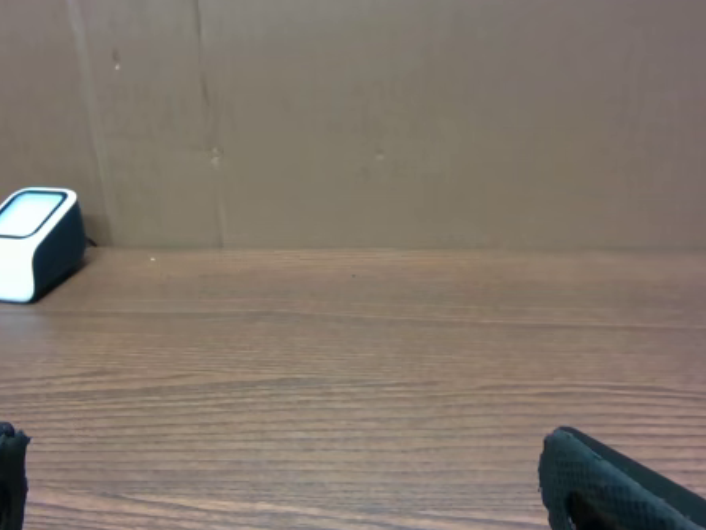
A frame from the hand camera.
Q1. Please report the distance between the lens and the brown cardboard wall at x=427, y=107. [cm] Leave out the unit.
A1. 57.3

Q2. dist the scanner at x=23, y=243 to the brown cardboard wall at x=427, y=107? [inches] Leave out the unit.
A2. 17.7

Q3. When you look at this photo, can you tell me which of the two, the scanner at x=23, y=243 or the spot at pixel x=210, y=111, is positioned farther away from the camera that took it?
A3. spot at pixel x=210, y=111

